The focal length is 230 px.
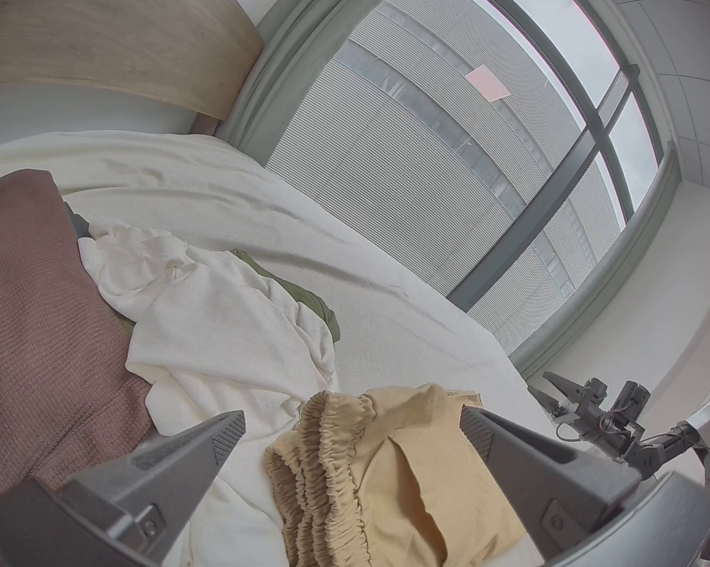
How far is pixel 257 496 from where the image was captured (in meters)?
0.078

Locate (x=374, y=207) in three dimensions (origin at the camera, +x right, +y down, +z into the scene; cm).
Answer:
(9.7, -38.3, 112.9)

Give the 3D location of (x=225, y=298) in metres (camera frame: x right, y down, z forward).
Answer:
(-0.100, 0.011, 0.163)

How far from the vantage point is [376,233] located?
3.899 ft

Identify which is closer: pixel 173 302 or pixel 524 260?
pixel 173 302

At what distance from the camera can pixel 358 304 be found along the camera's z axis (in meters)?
0.429

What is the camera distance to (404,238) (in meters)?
1.220

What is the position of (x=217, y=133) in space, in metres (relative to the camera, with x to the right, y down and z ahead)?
(-0.589, -0.662, 0.808)

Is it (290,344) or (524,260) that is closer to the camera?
(290,344)

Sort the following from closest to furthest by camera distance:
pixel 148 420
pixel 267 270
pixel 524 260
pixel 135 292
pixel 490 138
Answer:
pixel 148 420
pixel 135 292
pixel 267 270
pixel 490 138
pixel 524 260

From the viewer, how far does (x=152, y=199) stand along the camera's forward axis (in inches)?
9.96

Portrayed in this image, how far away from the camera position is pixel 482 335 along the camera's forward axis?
3.684 feet

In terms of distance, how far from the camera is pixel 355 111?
0.927 metres

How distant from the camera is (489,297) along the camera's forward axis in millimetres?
1328

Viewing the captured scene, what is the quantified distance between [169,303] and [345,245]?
0.590m

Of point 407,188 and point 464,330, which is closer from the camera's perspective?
point 464,330

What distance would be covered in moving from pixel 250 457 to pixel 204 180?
508 millimetres

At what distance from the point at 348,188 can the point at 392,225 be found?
0.962 feet

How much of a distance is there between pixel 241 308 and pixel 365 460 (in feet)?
0.451

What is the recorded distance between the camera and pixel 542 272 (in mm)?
1267

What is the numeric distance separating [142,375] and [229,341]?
2.24 inches

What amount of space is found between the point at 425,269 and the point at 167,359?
4.362ft

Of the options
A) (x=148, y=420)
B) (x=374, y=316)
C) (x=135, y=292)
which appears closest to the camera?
(x=148, y=420)
